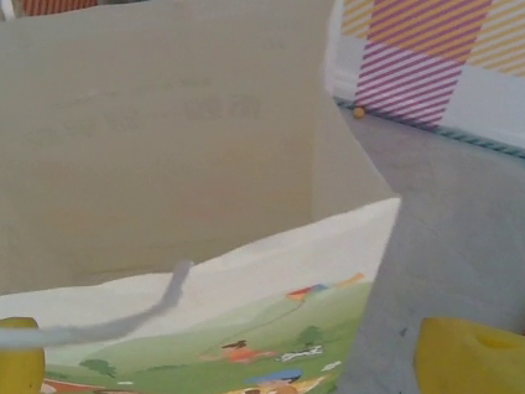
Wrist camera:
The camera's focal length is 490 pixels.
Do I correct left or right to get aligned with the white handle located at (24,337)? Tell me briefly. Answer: Should be left.
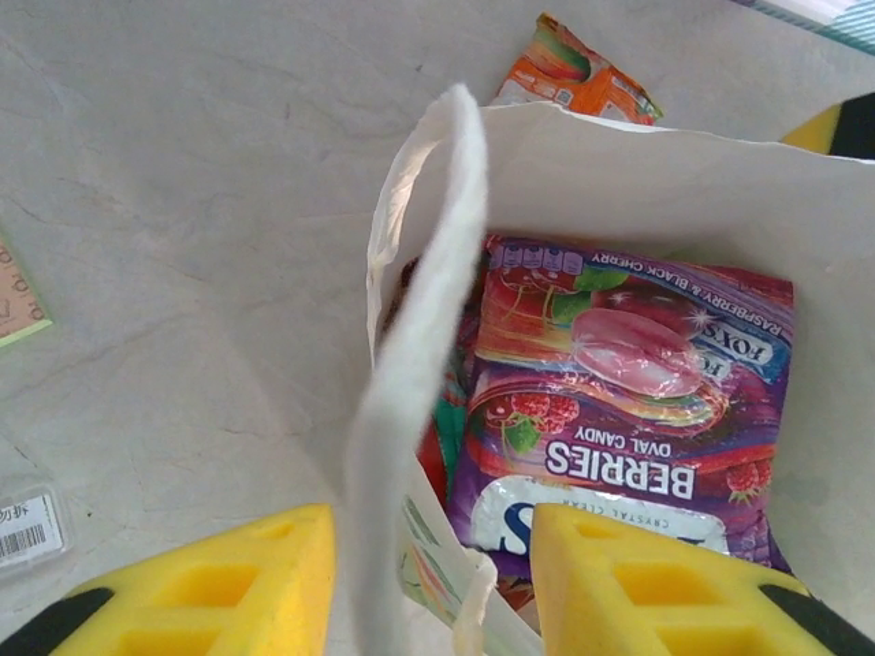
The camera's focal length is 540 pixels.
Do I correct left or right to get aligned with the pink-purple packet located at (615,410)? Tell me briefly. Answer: Should be right.
